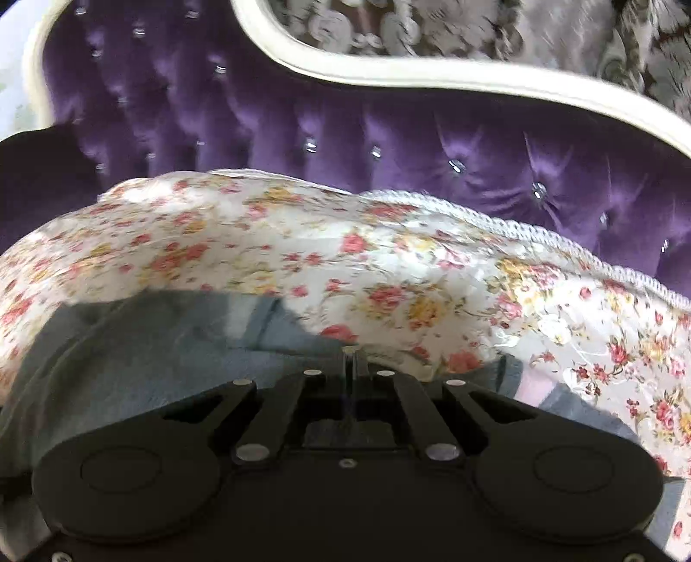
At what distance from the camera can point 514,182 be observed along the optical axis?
0.998ft

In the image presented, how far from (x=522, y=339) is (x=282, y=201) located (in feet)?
0.87

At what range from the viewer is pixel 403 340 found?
207 mm

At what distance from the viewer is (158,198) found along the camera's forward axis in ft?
1.20

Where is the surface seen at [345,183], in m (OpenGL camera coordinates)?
(-0.005, 0.130, -0.402)

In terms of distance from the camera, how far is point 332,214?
30.9 centimetres

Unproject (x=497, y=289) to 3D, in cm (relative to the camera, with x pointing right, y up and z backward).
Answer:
(11.8, -0.4, -24.0)

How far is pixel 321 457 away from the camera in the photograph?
0.185 feet

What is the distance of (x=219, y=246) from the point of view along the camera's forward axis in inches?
11.31

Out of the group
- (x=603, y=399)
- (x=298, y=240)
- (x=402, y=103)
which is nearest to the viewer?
(x=603, y=399)

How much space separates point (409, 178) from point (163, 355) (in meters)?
0.31

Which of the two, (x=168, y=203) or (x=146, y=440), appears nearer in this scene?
(x=146, y=440)

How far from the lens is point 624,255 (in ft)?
0.89

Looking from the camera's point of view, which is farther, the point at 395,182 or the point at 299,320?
the point at 395,182

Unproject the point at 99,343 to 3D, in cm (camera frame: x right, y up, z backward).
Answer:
(-17.6, -4.2, -17.5)

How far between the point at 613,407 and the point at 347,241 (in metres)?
0.26

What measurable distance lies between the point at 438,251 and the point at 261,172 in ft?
0.88

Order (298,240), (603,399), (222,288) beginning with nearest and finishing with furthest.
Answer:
(603,399) < (222,288) < (298,240)

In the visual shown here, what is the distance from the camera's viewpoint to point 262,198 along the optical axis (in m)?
0.33

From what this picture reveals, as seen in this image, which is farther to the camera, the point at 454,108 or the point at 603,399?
the point at 454,108

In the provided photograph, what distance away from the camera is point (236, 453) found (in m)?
0.05

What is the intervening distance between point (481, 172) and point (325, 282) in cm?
21.3

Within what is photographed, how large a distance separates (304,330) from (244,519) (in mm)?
168
